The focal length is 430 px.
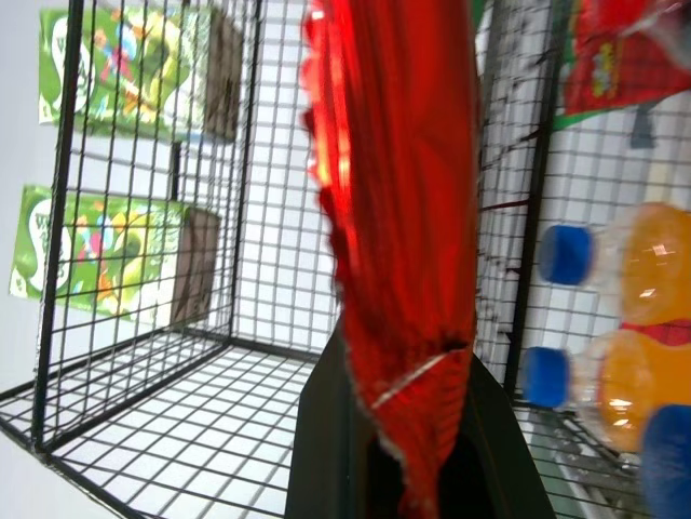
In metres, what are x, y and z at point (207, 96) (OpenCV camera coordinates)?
(-0.086, -0.103, 0.265)

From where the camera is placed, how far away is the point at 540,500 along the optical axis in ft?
0.198

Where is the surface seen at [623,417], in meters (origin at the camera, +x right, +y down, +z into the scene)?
(0.132, 0.074, 0.202)

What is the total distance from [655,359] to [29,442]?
10.94 inches

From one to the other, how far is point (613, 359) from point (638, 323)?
0.022 m

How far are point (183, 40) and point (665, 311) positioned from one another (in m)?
0.291

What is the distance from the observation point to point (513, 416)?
6.9cm

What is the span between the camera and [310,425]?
66 millimetres

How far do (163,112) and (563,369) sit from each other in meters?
0.267

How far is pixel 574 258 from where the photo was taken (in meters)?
0.205

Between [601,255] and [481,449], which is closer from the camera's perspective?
[481,449]

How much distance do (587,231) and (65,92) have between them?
232mm

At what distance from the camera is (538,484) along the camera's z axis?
0.062m

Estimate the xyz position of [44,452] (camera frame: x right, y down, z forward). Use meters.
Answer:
(-0.124, 0.078, 0.173)

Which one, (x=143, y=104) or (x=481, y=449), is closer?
(x=481, y=449)

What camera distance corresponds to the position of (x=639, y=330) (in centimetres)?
20.2

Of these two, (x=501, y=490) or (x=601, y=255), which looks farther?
(x=601, y=255)

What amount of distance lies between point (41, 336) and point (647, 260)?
0.853 ft

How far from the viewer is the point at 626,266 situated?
0.651ft

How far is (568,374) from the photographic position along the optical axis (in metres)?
0.215

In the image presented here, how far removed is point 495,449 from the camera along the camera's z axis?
64mm
